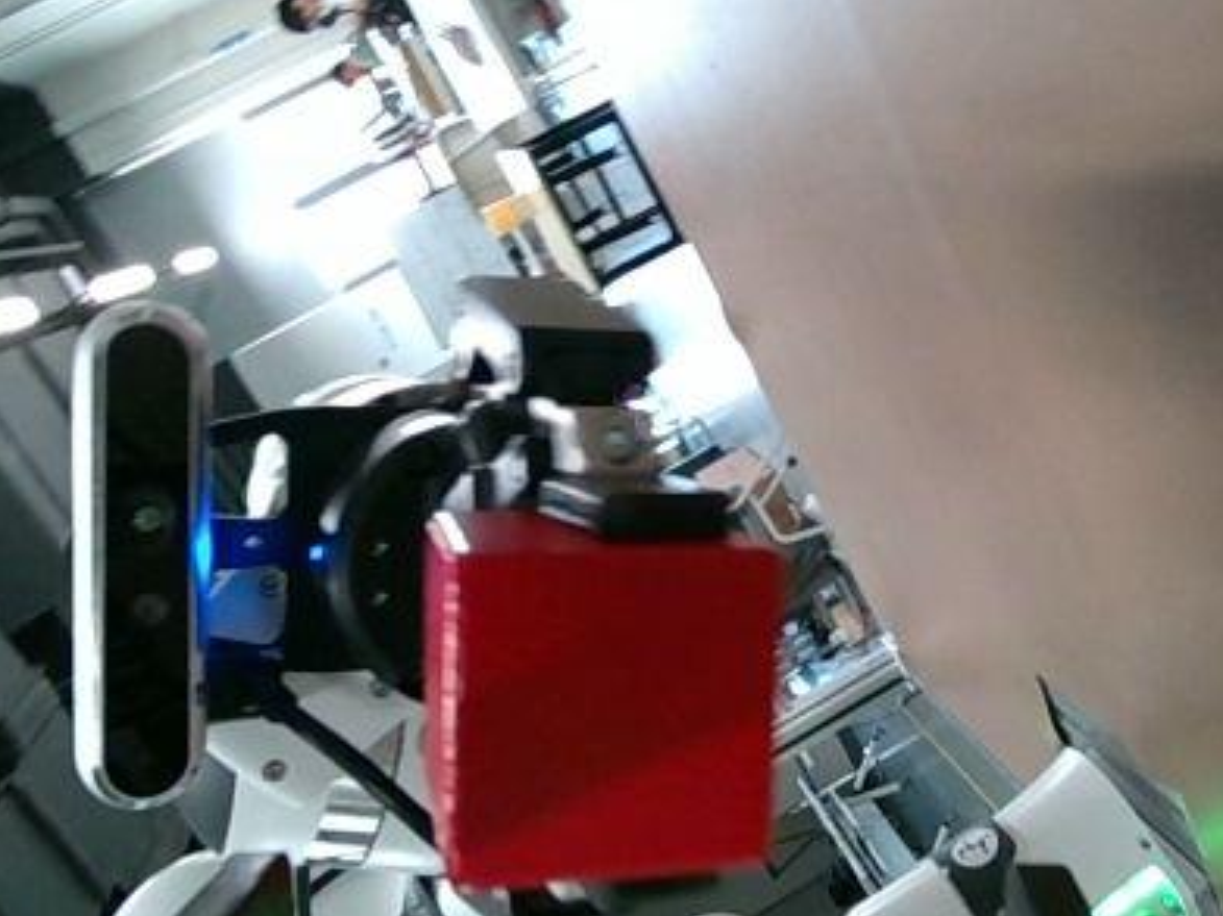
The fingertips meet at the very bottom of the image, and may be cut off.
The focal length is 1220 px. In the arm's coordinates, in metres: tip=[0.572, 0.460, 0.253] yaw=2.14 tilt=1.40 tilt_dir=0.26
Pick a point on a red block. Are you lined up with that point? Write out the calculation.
Red block: at (598, 670)
Going straight down, the gripper lands: right of the image
Gap right in the image ≈ -0.035 m
Gap up in the image ≈ -0.042 m
Image right, in the arm's axes = (cos(yaw), sin(yaw)) = (cos(2.14), sin(2.14)) = (-0.539, 0.842)
Image up, in the arm's axes = (-sin(yaw), cos(yaw)) = (-0.842, -0.539)
Move = gap right × image right + gap up × image up = -0.035 × (-0.539, 0.842) + (-0.042) × (-0.842, -0.539) = (0.054, -0.007) m
Goal = tip + move = (0.572, 0.460) + (0.054, -0.007) = (0.626, 0.453) m
Length of the move = √(0.054² + (-0.007)²) = 0.054 m
Lined up (within 0.02 m)? 0.054 ≥ 0.02, so no
